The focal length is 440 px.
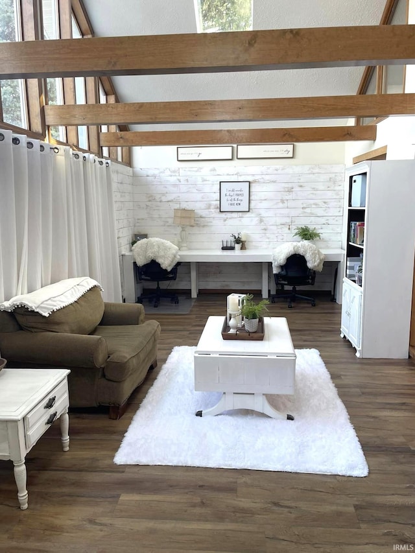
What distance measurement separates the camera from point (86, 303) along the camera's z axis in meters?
3.67

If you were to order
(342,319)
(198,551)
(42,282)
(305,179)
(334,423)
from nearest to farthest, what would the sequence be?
(198,551) → (334,423) → (42,282) → (342,319) → (305,179)

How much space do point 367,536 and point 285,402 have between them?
53.5 inches

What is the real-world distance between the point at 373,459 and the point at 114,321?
240cm

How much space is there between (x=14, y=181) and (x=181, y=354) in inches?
85.5

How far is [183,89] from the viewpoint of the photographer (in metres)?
6.59

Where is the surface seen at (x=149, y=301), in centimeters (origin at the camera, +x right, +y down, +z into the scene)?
(-92, 39, 702)

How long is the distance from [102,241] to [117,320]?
1.54m

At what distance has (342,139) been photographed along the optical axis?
5.70 m

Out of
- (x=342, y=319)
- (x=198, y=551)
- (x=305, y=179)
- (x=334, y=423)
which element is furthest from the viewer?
(x=305, y=179)

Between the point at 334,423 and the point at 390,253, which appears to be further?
the point at 390,253

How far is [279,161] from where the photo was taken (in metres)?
7.13

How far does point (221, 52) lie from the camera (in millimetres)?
2543

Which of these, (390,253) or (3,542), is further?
(390,253)

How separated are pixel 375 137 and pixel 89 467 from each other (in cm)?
520

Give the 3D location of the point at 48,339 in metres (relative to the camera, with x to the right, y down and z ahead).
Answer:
(-1.08, 0.43, 3.03)

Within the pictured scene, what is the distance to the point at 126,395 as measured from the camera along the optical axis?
125 inches

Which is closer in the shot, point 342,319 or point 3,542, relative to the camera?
point 3,542

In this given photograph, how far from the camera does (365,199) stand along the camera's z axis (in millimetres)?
4215

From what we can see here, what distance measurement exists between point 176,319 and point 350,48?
397 cm

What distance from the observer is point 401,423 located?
9.84 feet

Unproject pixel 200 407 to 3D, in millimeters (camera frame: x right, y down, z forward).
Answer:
(-54, 954, 3229)

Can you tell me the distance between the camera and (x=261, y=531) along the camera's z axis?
2008 mm
